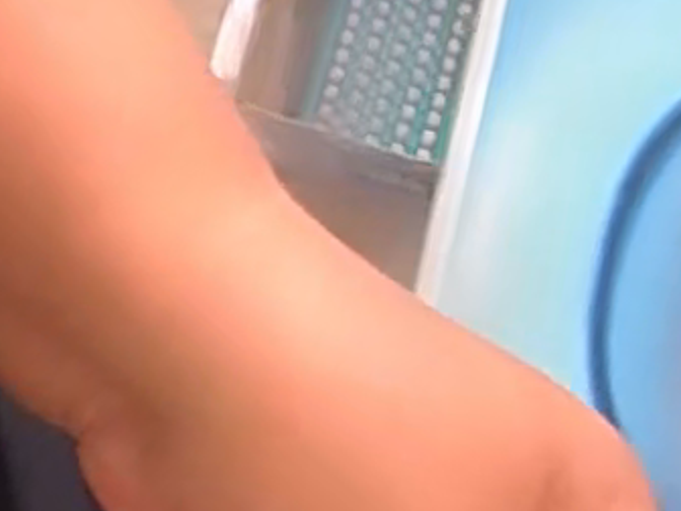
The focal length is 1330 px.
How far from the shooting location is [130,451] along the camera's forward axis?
0.20 metres

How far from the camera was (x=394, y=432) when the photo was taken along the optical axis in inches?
7.32

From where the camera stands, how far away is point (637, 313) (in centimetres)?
28.1

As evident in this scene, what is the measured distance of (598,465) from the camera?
20.3cm

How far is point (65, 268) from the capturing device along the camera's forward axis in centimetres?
20.4

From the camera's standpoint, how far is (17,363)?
0.714ft

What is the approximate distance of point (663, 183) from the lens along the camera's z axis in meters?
0.29

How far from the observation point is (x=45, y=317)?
8.29 inches
